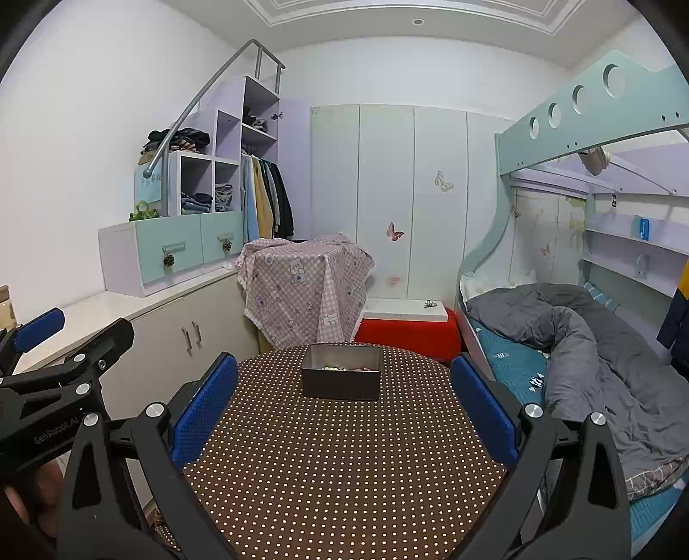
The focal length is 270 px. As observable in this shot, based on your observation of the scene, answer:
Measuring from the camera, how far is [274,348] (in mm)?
1404

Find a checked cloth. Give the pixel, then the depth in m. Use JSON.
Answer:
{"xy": [301, 284], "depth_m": 1.294}

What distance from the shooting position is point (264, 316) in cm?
138.6

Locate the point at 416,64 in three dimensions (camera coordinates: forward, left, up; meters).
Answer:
(1.494, -0.567, 1.667)

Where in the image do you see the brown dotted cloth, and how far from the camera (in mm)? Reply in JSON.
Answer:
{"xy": [345, 465], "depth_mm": 311}

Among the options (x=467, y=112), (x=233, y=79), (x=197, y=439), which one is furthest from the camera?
(x=467, y=112)

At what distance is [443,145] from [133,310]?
79.30 inches

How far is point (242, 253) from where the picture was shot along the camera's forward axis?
4.349 ft

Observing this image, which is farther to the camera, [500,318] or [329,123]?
[329,123]

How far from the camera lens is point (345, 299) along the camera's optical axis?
1.496 meters

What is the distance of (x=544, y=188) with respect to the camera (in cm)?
149.0

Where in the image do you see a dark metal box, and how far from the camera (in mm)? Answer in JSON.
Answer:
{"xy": [341, 377], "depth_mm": 447}

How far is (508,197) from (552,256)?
0.611 metres

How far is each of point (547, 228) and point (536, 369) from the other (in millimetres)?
1269

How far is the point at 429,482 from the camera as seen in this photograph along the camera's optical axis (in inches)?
10.54

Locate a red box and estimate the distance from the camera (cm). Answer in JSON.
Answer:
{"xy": [409, 333], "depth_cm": 165.0}

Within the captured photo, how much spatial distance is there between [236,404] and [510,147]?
186.3cm

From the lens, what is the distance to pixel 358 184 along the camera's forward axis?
1.835 meters

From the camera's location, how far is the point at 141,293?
819mm

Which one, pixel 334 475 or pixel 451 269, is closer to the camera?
pixel 334 475

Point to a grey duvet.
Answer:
(581, 344)

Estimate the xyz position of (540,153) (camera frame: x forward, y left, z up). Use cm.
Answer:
(93.2, -97.7, 63.1)
